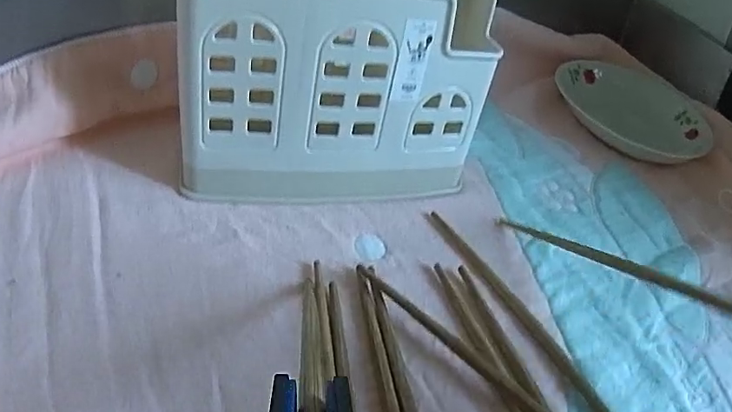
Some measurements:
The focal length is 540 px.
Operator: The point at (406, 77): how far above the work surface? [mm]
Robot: 87 millimeters
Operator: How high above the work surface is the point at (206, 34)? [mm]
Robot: 107 millimeters
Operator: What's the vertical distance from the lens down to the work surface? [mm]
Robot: 211 millimeters
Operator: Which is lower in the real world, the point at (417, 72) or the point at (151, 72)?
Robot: the point at (151, 72)
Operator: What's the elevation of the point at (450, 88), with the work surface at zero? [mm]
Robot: 80 millimeters
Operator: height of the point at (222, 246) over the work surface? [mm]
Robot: 0 millimeters
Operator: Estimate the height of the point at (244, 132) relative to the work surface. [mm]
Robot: 47 millimeters
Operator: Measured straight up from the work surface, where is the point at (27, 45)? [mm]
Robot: 70 millimeters
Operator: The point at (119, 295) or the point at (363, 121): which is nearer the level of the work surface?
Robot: the point at (119, 295)
